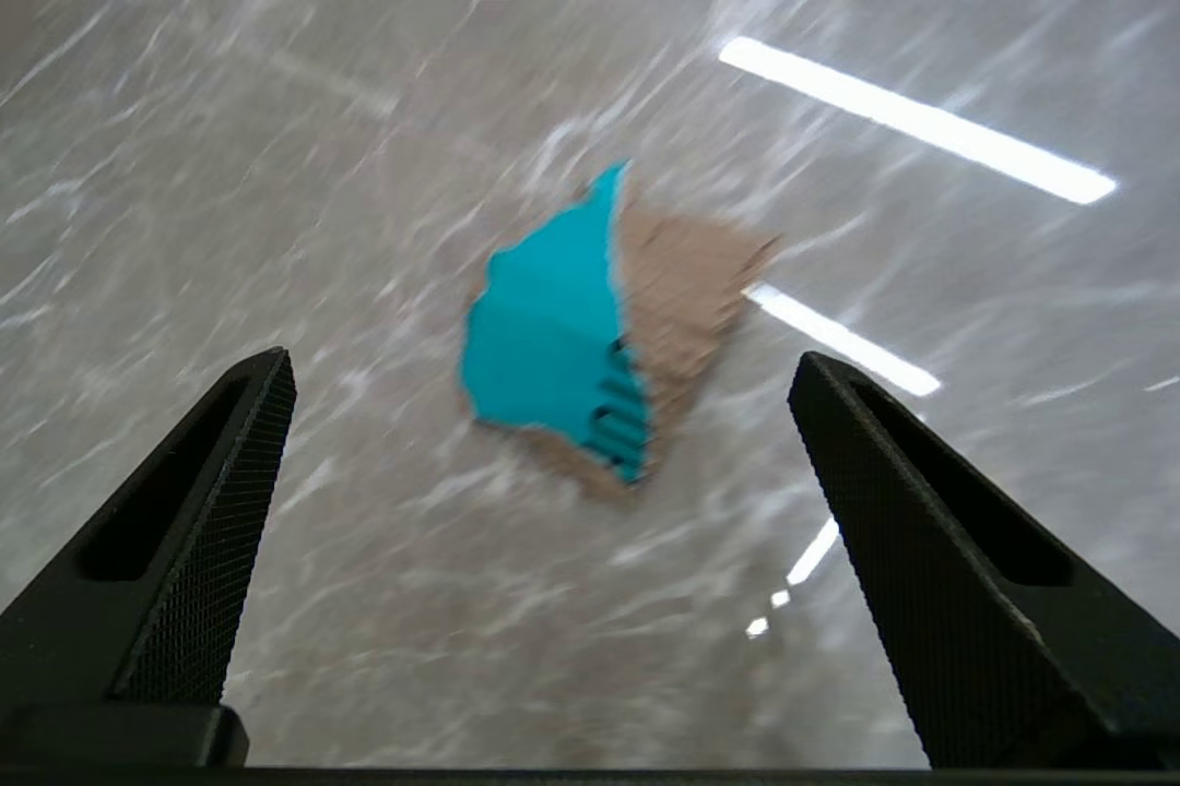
### How much is the width of the torn teal-and-tan cardboard wrapper scrap?
0.086m.

